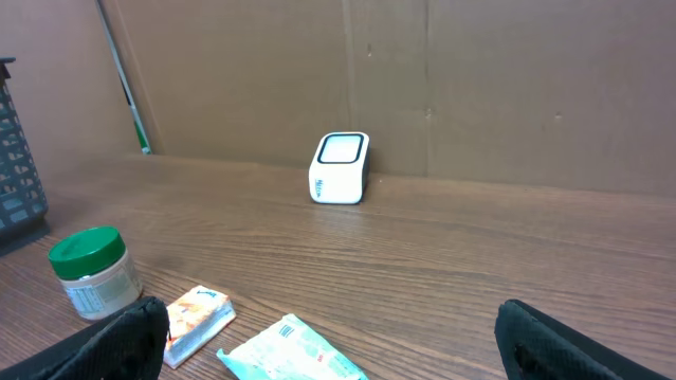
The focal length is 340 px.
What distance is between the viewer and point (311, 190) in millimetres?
571

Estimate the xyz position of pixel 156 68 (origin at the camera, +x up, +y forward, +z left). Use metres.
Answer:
(0.311, 0.864, 0.464)

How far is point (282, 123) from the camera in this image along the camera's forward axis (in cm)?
74.6

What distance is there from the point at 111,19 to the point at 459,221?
0.973 meters

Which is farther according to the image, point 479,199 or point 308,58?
point 308,58

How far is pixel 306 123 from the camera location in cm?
71.7

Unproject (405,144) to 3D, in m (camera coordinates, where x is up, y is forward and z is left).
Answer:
(0.084, 0.635, -0.125)

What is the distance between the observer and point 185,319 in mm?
322

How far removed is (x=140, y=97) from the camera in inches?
37.23

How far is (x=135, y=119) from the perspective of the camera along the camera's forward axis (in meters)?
0.995

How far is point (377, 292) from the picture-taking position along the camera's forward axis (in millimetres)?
371

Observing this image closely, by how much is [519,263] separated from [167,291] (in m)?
0.413

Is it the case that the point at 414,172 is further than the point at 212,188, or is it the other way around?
the point at 212,188

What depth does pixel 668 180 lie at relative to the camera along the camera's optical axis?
47.7cm

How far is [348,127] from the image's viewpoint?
676 mm

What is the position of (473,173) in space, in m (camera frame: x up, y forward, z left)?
(0.030, 0.598, -0.236)

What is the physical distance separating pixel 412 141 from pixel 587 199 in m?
0.282

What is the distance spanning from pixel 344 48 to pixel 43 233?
60.9cm

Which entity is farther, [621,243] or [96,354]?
[621,243]

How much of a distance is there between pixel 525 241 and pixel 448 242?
0.092 m

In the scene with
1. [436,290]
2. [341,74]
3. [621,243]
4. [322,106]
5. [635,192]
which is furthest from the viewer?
[322,106]

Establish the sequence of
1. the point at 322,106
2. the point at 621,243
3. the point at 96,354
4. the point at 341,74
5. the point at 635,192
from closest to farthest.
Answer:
the point at 96,354 → the point at 621,243 → the point at 635,192 → the point at 341,74 → the point at 322,106

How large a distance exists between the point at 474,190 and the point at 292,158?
394mm
